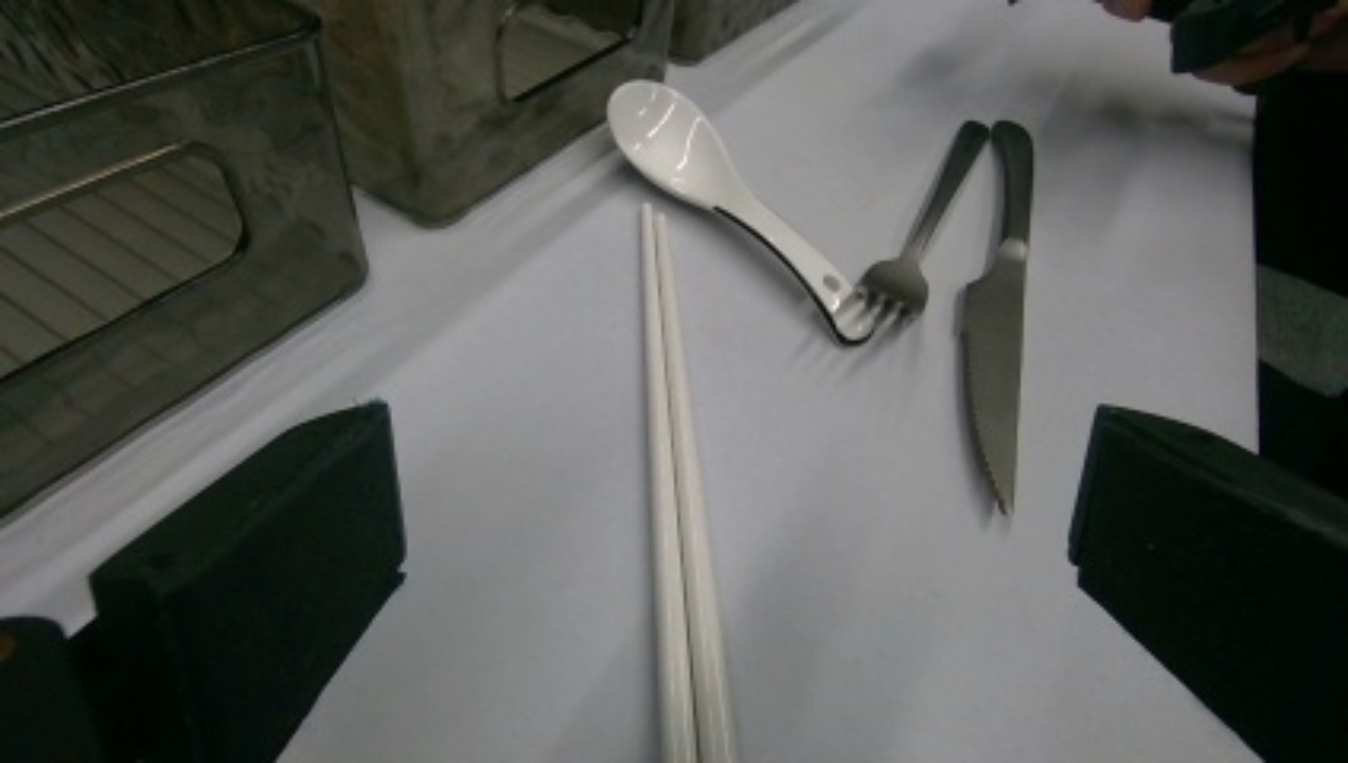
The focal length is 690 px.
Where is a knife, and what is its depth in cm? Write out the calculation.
Location: (993, 294)
Endpoints: (965, 315), (1022, 318)
Size in the image = √((1022 - 965)² + (318 - 315)²) = 57 px
True size ≈ 1.9 cm
Depth = focal length · true size / size in the image = 690 · 1.9 / 57 = 23.0 cm
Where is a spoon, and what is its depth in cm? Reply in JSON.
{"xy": [666, 135], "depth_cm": 26.9}
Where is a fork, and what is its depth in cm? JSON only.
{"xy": [891, 287], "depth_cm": 24.2}
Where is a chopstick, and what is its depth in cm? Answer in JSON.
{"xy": [694, 707], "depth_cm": 14.9}
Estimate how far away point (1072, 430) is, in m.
0.213
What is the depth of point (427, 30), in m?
0.187
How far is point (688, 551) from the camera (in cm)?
17.1
